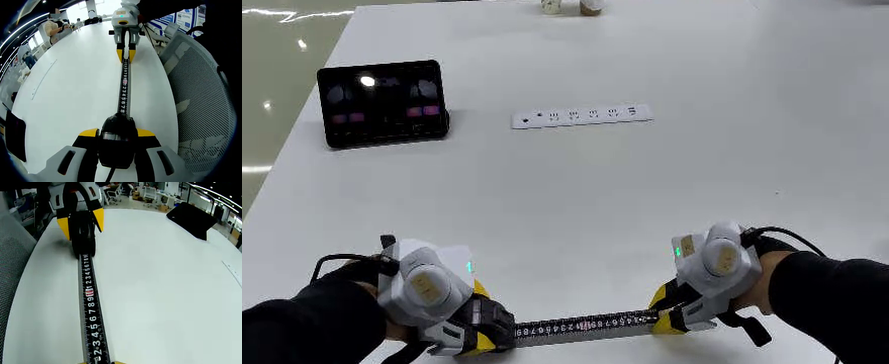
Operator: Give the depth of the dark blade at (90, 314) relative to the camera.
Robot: 0.141 m
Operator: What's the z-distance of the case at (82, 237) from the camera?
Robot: 0.223 m
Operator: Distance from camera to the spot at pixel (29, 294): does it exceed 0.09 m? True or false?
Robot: True
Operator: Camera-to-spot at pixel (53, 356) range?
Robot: 0.102 m
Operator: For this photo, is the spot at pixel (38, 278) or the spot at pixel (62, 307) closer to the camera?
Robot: The spot at pixel (62, 307)
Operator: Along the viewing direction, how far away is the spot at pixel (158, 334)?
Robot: 0.138 m
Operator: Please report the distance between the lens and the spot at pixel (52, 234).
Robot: 0.326 m
